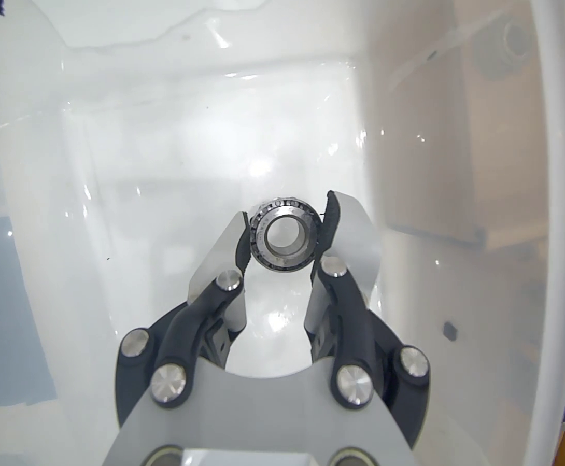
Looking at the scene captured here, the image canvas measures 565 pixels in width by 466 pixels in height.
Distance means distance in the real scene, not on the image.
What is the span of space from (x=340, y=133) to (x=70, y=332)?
201 mm

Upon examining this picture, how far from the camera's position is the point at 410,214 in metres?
0.132

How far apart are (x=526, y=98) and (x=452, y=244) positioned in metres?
0.062

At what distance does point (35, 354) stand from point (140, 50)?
18.3 cm

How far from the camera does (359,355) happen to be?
6.5cm

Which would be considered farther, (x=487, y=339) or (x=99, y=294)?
(x=99, y=294)

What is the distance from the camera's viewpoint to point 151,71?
0.121 meters

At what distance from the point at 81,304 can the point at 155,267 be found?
0.048m

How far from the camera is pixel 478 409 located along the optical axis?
0.375ft

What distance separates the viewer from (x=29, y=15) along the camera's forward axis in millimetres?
63

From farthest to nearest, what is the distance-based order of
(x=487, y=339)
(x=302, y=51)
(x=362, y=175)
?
1. (x=362, y=175)
2. (x=302, y=51)
3. (x=487, y=339)

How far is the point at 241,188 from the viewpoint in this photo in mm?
144

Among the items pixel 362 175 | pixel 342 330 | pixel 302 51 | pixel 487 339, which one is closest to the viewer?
pixel 342 330

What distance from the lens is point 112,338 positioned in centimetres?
14.8

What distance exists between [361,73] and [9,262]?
0.230 metres

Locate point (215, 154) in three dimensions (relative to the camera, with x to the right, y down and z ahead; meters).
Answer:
(-0.039, -0.045, 0.138)

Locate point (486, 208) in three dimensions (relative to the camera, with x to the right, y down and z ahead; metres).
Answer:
(0.075, -0.009, 0.090)

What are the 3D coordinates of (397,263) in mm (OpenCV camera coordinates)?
(69, 18, 153)

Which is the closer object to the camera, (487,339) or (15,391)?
(487,339)

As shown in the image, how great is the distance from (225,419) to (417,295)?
124mm

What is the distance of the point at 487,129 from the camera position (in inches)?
3.20

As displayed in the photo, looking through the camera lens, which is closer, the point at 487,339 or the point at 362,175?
the point at 487,339

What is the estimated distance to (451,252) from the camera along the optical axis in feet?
0.367
